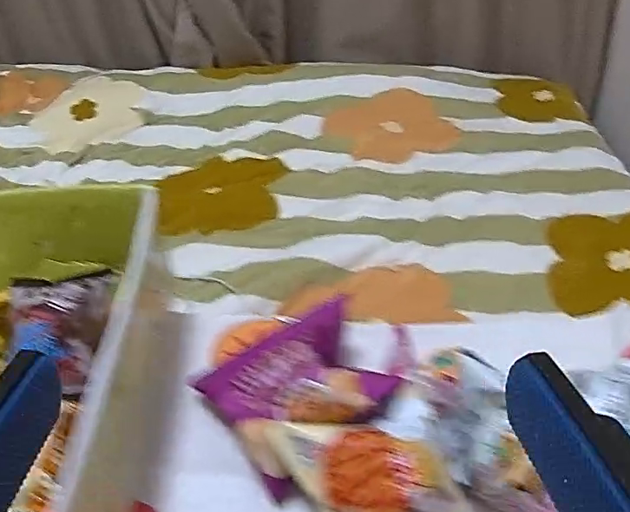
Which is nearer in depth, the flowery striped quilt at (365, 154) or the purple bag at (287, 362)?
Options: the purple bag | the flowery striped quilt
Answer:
the purple bag
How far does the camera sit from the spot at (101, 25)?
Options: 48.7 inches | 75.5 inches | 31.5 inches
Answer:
48.7 inches
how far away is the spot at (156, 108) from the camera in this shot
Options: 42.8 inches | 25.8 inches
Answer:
42.8 inches
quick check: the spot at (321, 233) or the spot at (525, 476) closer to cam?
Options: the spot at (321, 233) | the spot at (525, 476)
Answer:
the spot at (525, 476)
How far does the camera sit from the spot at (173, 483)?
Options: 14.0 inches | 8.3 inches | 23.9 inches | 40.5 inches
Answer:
14.0 inches
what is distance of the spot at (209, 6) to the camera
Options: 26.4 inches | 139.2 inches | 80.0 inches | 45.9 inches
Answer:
45.9 inches
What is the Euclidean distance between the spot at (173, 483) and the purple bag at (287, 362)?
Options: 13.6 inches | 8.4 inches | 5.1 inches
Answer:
5.1 inches
